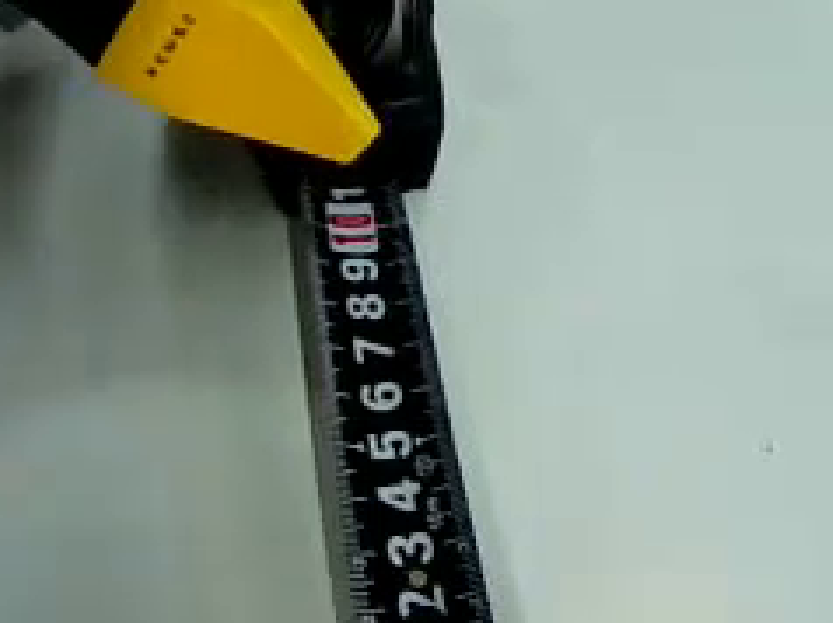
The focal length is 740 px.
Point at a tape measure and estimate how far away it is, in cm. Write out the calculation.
Pixel: (397, 505)
Edge pixels: (321, 464), (451, 438)
Size in the image = sqrt((451 - 321)**2 + (464 - 438)**2) = 133 px
Real size ~ 2.3 cm
Distance = focal length * real size / size in the image = 740 * 2.3 / 133 = 12.8 cm
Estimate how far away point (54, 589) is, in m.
0.132
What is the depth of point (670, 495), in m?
0.139
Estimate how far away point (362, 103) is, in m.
0.136
